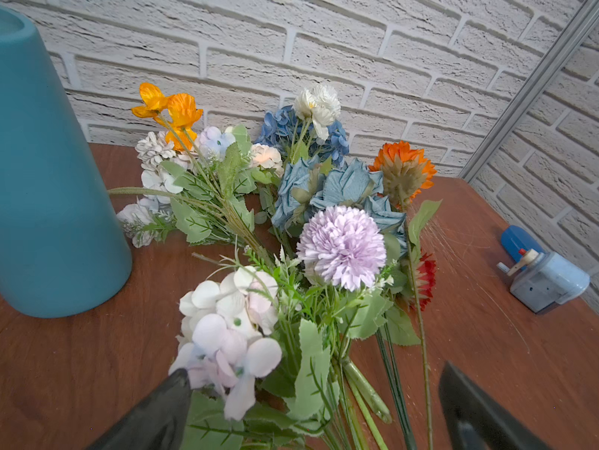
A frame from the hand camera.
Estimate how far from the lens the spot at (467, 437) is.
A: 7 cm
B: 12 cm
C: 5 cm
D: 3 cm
A
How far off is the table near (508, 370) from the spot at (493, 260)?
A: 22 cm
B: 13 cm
A
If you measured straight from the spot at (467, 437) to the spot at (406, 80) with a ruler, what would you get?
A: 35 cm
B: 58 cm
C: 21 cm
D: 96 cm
B
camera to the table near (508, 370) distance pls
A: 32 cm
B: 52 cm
A
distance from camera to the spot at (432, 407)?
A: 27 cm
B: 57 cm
A
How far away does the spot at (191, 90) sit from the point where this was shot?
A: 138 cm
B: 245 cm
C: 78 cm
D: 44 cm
D
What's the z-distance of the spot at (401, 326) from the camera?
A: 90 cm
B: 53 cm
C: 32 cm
C
